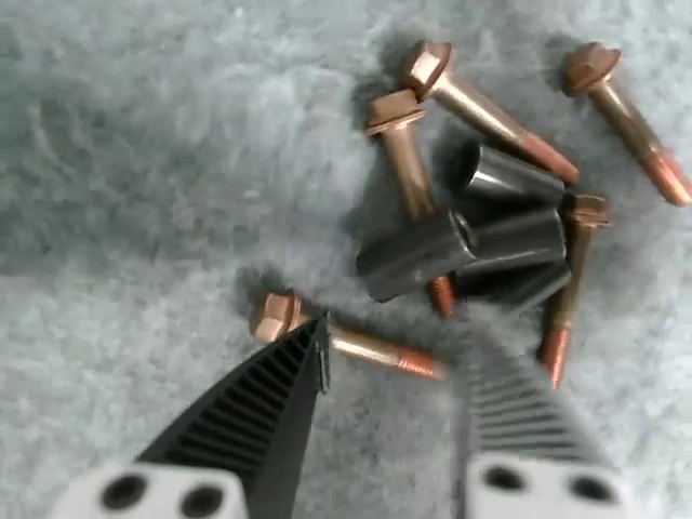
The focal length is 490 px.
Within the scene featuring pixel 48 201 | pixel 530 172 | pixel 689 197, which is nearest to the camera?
pixel 48 201

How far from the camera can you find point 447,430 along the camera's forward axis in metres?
0.174

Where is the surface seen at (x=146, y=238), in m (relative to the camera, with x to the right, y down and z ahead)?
(-0.058, -0.006, 0.143)

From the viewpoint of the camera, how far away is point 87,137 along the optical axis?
13.8cm

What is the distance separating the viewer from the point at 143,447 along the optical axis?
0.481ft

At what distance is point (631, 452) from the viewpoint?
198mm

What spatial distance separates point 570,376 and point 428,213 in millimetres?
89

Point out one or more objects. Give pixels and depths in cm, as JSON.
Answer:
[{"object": "lone bolt", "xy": [357, 348], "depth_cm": 15.5}]

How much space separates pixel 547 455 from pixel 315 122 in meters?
0.114

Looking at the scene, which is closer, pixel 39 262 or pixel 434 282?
pixel 39 262

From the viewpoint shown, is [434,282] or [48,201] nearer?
[48,201]

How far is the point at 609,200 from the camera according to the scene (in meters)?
0.187

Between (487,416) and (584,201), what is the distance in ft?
0.361

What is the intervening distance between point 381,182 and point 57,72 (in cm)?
9.8

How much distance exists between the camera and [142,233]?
14.3cm

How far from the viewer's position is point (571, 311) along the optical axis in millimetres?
176

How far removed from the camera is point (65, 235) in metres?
0.137

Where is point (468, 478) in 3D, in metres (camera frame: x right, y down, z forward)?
(0.018, 0.033, 0.072)
